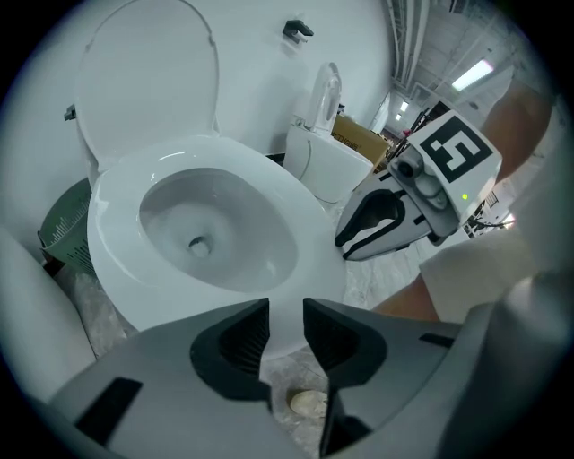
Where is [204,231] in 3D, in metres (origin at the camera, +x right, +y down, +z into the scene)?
(-0.261, 0.001, 0.396)

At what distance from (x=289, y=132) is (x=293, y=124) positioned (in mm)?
73

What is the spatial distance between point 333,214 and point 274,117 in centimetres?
91.3

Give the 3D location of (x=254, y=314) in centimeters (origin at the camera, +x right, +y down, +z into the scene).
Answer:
(-2.0, 5.2, 7.6)

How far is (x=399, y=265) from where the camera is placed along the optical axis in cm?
93.6

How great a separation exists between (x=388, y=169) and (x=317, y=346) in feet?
0.676

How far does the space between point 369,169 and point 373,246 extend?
0.999 metres

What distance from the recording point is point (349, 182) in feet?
3.081

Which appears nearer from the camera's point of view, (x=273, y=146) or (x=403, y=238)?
(x=403, y=238)

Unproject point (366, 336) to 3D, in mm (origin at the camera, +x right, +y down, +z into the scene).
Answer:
(34, 44, 44)

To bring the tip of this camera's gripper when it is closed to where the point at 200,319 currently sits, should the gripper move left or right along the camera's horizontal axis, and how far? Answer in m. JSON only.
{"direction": "left", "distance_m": 0.053}

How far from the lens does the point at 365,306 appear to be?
63.6cm

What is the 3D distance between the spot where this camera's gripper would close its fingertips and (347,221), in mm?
116

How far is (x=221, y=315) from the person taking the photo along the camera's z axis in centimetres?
6.6

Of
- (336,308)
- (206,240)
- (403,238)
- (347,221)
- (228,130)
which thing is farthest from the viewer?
(228,130)

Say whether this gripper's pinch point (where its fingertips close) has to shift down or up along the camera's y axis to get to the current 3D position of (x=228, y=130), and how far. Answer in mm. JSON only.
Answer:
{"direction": "up", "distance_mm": 697}

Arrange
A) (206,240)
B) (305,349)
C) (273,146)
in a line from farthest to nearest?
(273,146) > (305,349) > (206,240)

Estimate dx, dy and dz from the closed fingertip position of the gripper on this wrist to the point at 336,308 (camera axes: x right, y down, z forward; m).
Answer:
(0.024, -0.004, -0.034)

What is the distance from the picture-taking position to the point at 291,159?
1043 millimetres

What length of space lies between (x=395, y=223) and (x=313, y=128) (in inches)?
39.11

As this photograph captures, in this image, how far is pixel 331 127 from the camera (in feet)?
3.263

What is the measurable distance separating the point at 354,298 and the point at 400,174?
2.376ft

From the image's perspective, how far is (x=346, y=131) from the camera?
120.2cm

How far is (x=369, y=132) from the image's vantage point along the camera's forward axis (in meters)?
1.088

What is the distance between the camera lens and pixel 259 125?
0.857 m

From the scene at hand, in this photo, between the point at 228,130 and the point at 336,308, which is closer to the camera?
the point at 336,308
